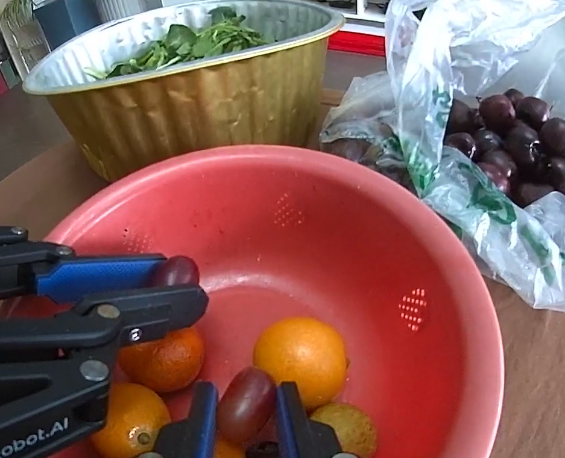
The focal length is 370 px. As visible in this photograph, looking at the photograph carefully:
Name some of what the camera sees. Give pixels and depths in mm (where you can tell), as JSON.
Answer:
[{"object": "red basin", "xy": [304, 208], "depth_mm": 183}, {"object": "reddish-brown plum", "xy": [245, 404], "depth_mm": 106}, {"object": "yellowish fruit", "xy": [345, 429]}]

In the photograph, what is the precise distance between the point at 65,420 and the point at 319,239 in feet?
0.462

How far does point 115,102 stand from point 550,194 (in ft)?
0.838

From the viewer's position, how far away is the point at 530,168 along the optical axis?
0.666 feet

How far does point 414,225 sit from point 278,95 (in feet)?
0.405

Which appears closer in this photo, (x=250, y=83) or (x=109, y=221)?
(x=109, y=221)

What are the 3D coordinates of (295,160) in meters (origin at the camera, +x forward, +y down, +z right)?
(0.177, -0.033, 0.007)

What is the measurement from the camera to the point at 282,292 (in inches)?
7.30

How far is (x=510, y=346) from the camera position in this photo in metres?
0.164

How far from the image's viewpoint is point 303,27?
301mm

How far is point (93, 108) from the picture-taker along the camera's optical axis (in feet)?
0.618

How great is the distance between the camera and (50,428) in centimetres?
6.0

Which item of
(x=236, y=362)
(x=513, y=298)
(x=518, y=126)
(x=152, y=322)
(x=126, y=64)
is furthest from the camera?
(x=126, y=64)

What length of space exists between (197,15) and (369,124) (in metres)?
0.245

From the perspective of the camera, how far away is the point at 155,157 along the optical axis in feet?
0.718

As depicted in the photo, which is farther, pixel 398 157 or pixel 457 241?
pixel 398 157

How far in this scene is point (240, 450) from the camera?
111 millimetres

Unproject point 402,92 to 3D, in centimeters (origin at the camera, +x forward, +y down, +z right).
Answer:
(19.2, -7.9, 6.8)
